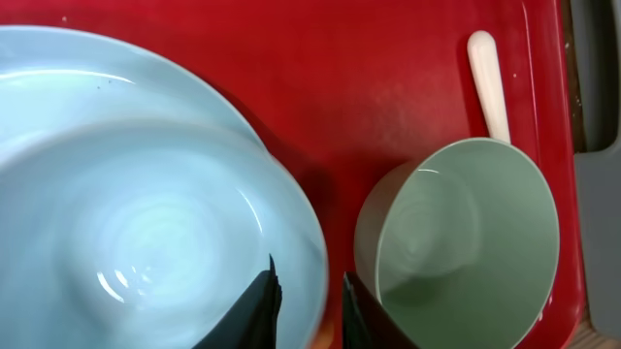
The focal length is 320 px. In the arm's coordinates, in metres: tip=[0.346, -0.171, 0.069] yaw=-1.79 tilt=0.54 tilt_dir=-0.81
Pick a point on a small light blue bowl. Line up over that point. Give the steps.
Small light blue bowl: pixel (147, 243)
Where the gripper would land: (269, 243)
Offset right in the picture ≈ -0.055 m
Offset up in the picture ≈ 0.000 m
Picture right, in the arm's axes = (cos(yaw), sin(yaw)) = (cos(-1.79), sin(-1.79)) = (-0.217, -0.976)
Picture up, in the arm's axes = (-sin(yaw), cos(yaw)) = (0.976, -0.217)
Move = offset right × picture right + offset up × picture up = -0.055 × (-0.217, -0.976) + 0.000 × (0.976, -0.217) = (0.012, 0.054) m
Goal = tip + move = (0.346, -0.171) + (0.012, 0.054) = (0.358, -0.117) m
Distance to move = √(0.012² + 0.054²) = 0.055 m
Lined up before the move (within 0.02 m)? 0.055 ≥ 0.02, so no
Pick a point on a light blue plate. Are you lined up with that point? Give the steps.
Light blue plate: pixel (108, 58)
Where the gripper would land: (269, 243)
Offset right in the picture ≈ -0.067 m
Offset up in the picture ≈ 0.079 m
Picture right, in the arm's axes = (cos(yaw), sin(yaw)) = (cos(-1.79), sin(-1.79)) = (-0.217, -0.976)
Picture up, in the arm's axes = (-sin(yaw), cos(yaw)) = (0.976, -0.217)
Move = offset right × picture right + offset up × picture up = -0.067 × (-0.217, -0.976) + 0.079 × (0.976, -0.217) = (0.092, 0.048) m
Goal = tip + move = (0.346, -0.171) + (0.092, 0.048) = (0.438, -0.123) m
Distance to move = √(0.092² + 0.048²) = 0.104 m
Lined up (within 0.02 m)? 0.104 ≥ 0.02, so no
